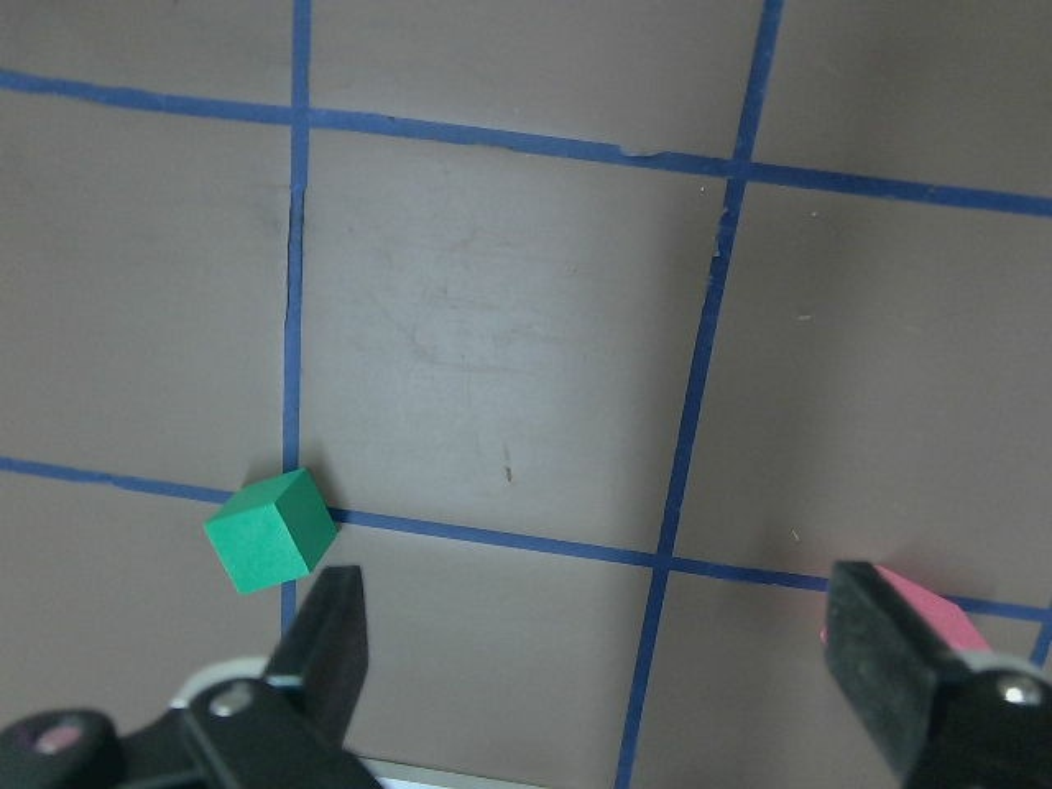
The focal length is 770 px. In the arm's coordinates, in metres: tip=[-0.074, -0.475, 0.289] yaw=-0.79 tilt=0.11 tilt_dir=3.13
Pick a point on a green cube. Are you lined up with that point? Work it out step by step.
Green cube: at (272, 533)
Where the gripper would land: (609, 317)
Gap right in the picture ≈ -0.193 m
Gap up in the picture ≈ -0.117 m
Picture right, in the arm's axes = (cos(yaw), sin(yaw)) = (cos(-0.79), sin(-0.79)) = (0.704, -0.710)
Picture up, in the arm's axes = (-sin(yaw), cos(yaw)) = (0.710, 0.704)
Move = gap right × picture right + gap up × picture up = -0.193 × (0.704, -0.710) + (-0.117) × (0.710, 0.704) = (-0.219, 0.055) m
Target = tip + move = (-0.074, -0.475) + (-0.219, 0.055) = (-0.293, -0.420) m
Length of the move = √((-0.219)² + 0.055²) = 0.226 m
Lined up (within 0.02 m)? 0.226 ≥ 0.02, so no
